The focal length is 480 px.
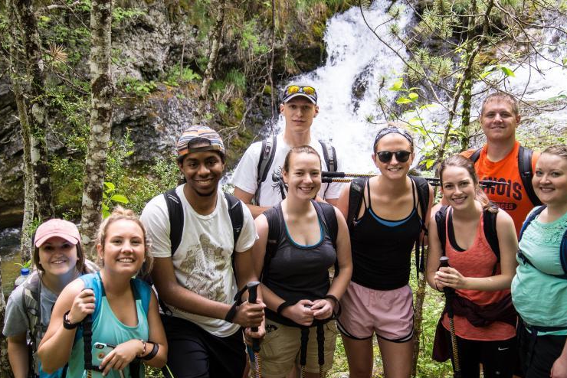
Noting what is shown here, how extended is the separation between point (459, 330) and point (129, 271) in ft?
7.60

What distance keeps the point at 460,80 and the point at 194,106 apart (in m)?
9.24

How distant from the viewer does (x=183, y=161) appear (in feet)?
10.2

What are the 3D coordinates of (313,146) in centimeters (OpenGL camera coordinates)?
(27, 37, -419)

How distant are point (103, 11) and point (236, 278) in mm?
2680

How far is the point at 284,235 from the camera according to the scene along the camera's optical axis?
11.1 feet

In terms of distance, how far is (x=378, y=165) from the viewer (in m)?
3.45

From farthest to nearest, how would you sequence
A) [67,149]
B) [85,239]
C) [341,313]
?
1. [67,149]
2. [85,239]
3. [341,313]

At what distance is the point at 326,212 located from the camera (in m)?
3.45

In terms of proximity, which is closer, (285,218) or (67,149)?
(285,218)

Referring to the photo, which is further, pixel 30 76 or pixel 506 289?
pixel 30 76

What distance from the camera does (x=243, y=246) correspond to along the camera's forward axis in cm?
329

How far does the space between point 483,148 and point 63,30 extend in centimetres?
834

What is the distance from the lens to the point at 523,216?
3.60 metres

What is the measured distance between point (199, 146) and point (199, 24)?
1198cm

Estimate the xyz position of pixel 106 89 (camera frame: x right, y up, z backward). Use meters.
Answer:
(-1.56, 0.88, -4.29)

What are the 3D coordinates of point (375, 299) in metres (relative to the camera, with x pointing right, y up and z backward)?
(0.69, -0.82, -3.53)

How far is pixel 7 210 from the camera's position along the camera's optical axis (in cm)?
1149

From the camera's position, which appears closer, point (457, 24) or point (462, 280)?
point (462, 280)

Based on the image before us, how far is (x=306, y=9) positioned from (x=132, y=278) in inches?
591

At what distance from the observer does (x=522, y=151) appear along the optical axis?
371 cm

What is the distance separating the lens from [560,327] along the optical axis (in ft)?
8.77

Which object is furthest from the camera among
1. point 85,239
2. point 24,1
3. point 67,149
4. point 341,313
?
point 67,149
